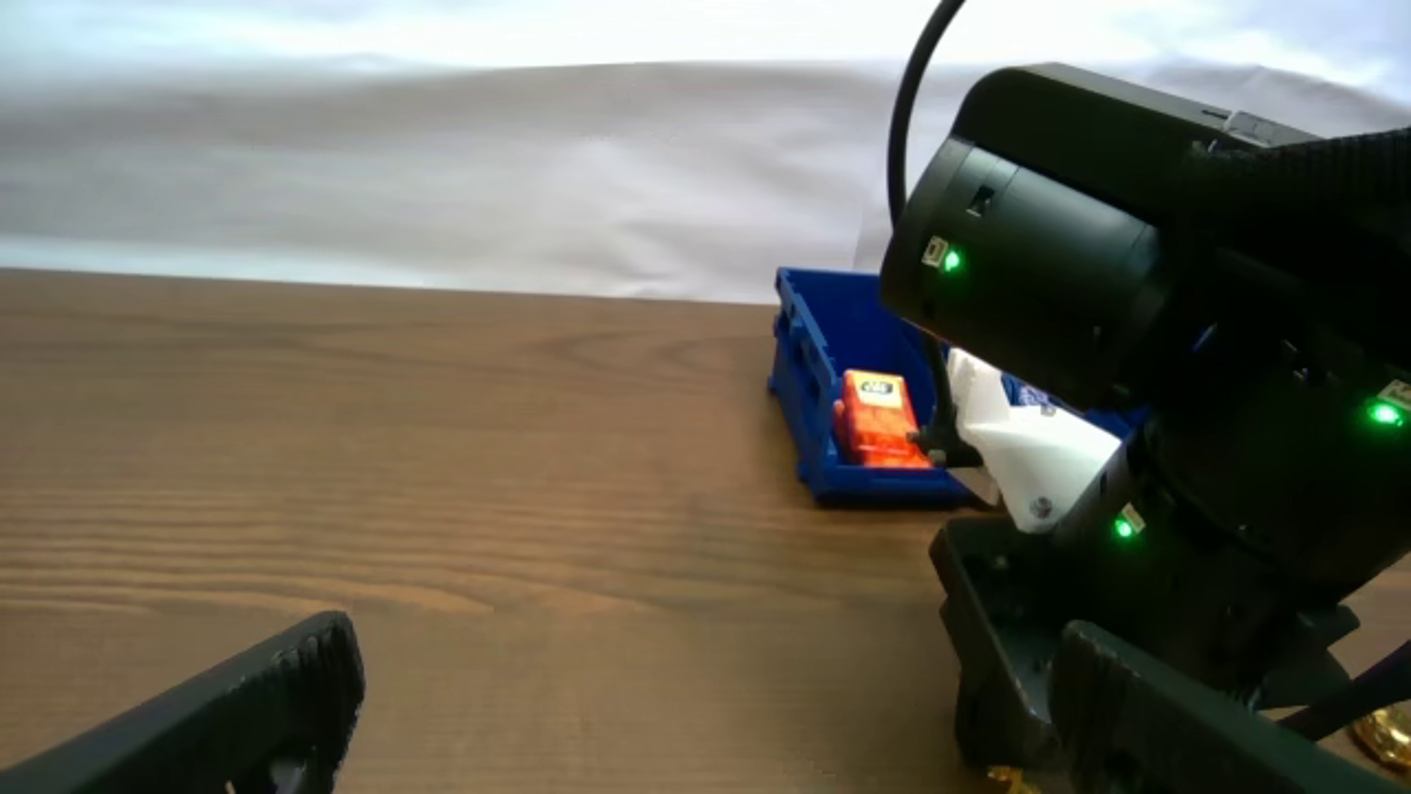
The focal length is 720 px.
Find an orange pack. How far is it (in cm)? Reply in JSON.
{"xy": [874, 420], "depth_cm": 39.6}
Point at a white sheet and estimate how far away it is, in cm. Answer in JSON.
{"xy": [605, 146], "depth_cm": 55.4}
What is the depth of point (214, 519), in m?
0.349
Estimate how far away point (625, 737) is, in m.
0.268
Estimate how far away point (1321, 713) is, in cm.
18.6
